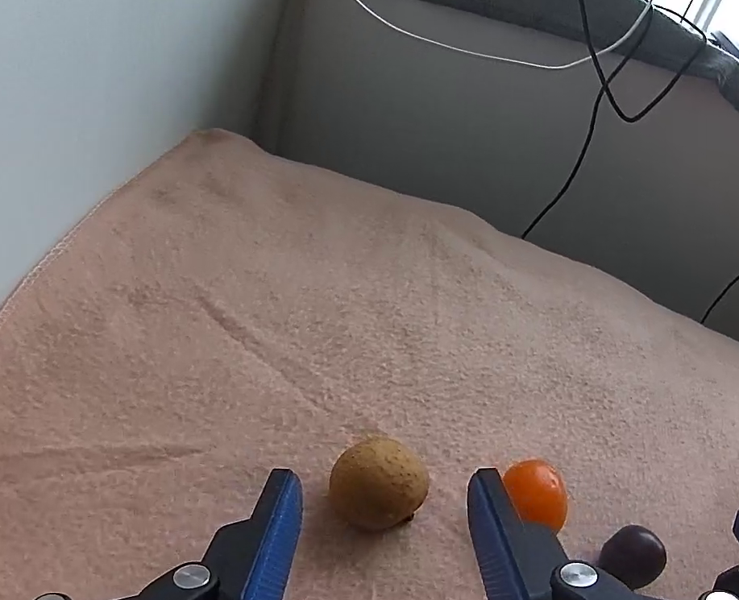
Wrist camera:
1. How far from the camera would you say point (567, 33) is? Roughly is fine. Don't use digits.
Thirty-three centimetres.
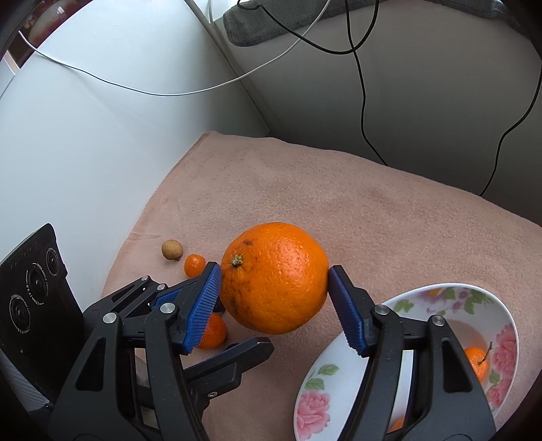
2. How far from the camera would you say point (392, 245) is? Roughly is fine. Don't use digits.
Sixteen centimetres.
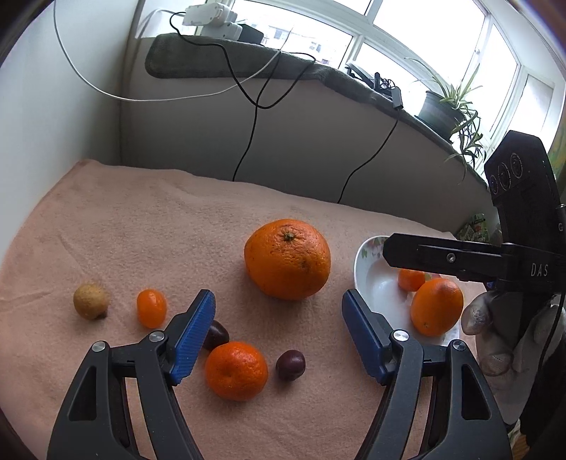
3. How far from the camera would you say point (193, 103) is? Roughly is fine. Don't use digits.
Thirty-one centimetres.
